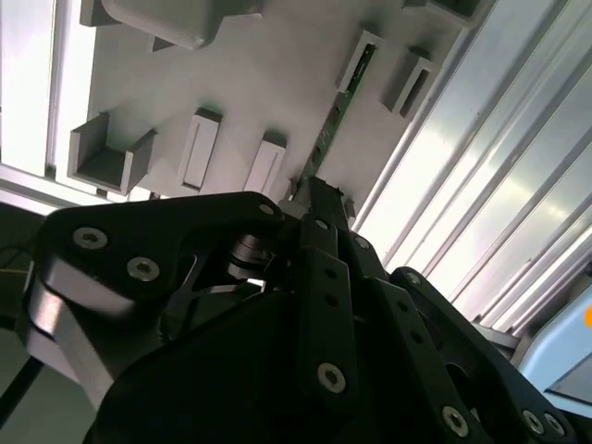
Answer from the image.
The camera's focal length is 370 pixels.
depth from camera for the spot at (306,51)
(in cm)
22.8

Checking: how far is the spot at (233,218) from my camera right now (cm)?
10.4

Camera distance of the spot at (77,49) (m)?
0.235

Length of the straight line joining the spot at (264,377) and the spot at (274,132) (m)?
0.208

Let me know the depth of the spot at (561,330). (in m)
0.318

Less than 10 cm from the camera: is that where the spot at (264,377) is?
yes

